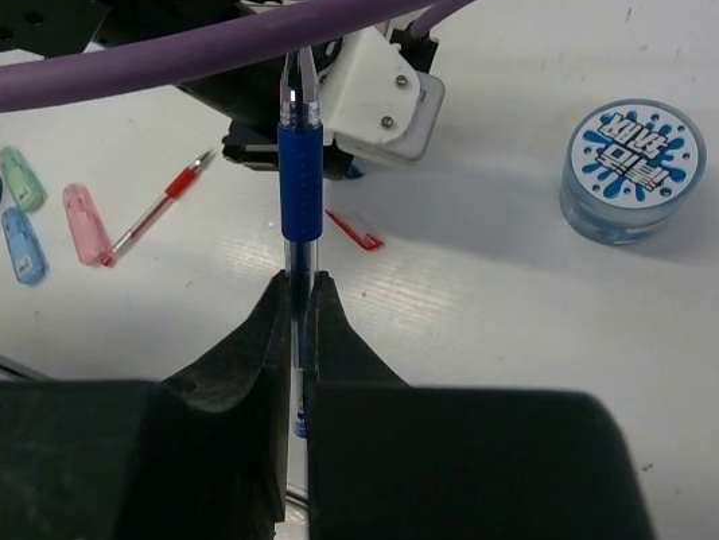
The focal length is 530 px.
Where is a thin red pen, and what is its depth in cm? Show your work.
Location: (173, 191)
Edge pixels: (102, 264), (212, 151)
Size in the image = √((212 - 102)² + (264 - 151)²) = 158 px
True size ≈ 13.7 cm
Distance from the camera = focal length · true size / size in the image = 530 · 13.7 / 158 = 46.0 cm
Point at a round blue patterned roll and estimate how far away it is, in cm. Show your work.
Location: (637, 154)
Edge pixels: (570, 224), (681, 113)
Size in the image = √((681 - 570)² + (224 - 113)²) = 157 px
True size ≈ 8.7 cm
Distance from the camera = focal length · true size / size in the image = 530 · 8.7 / 157 = 29.4 cm
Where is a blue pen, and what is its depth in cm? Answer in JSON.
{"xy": [299, 133], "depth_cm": 11.5}
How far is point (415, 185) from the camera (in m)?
0.384
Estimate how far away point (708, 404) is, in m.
0.289
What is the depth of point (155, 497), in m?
0.034
